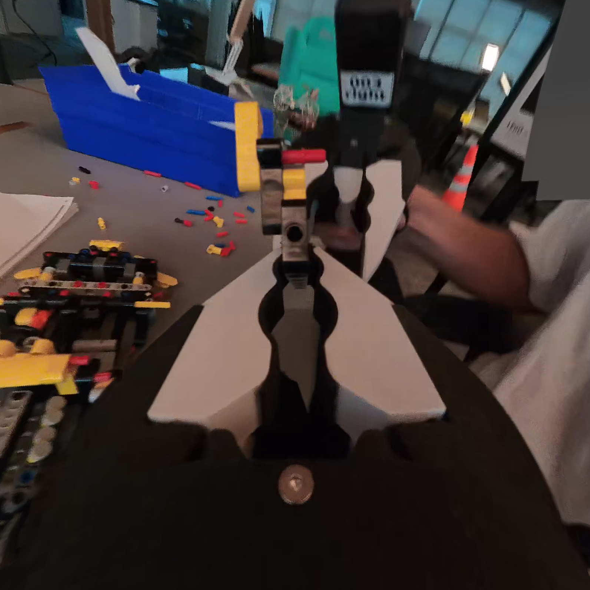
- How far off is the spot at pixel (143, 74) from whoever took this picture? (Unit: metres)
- Depth: 0.54 m.
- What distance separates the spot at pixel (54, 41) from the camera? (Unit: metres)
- The spot at pixel (54, 41) sits about 3.83 m away.
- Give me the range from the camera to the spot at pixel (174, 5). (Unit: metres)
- It's about 4.68 m away.
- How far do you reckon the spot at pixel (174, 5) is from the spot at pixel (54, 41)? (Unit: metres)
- Around 2.05 m, point to point.
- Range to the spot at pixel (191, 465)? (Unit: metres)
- It's about 0.05 m away.
